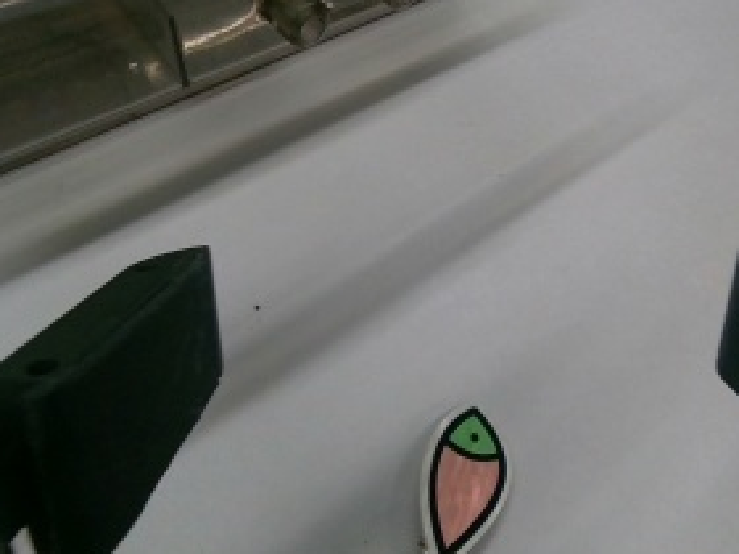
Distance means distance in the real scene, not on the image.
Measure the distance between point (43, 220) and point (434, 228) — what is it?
12.1cm

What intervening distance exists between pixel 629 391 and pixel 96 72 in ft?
0.528

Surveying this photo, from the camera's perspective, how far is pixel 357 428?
16.0 cm

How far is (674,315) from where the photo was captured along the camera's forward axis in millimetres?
184

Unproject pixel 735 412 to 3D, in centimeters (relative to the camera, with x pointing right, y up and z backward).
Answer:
(11.5, -4.3, -16.9)

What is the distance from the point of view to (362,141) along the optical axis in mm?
209

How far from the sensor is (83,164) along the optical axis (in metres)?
0.195

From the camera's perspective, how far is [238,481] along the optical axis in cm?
15.2

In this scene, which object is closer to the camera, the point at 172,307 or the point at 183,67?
the point at 172,307

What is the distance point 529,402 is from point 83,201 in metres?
0.151

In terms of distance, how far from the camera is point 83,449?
69mm

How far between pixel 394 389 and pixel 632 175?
0.128 meters

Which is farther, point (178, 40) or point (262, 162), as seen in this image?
point (262, 162)

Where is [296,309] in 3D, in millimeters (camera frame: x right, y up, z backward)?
(-21, -10, -176)

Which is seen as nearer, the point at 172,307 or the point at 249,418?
the point at 172,307

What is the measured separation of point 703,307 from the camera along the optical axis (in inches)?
7.34

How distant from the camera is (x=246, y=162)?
201mm
